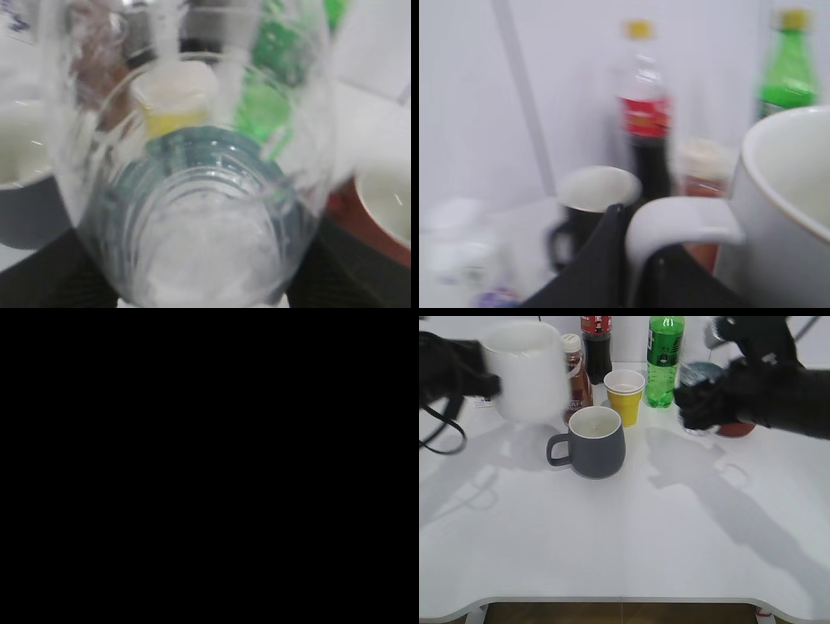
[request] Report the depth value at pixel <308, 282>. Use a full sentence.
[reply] The photo places pixel <308, 282> at a depth of 0.086 m.
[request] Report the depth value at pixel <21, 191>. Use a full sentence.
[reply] The photo places pixel <21, 191> at a depth of 0.201 m.
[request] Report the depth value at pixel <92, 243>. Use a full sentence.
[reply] The photo places pixel <92, 243> at a depth of 0.083 m.
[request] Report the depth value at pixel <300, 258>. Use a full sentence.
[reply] The photo places pixel <300, 258> at a depth of 0.092 m.
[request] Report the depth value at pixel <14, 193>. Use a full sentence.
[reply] The photo places pixel <14, 193> at a depth of 0.199 m.
